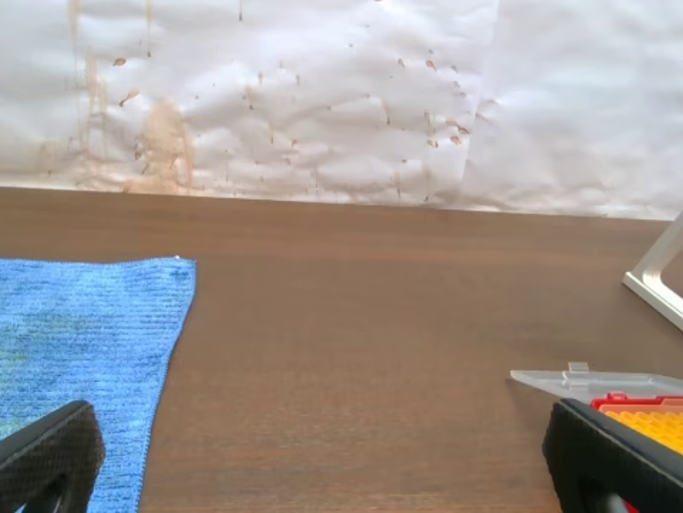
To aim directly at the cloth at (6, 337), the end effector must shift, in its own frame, down.
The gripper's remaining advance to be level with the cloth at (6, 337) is 198 millimetres.
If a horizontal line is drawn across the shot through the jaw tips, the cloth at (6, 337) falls above it.
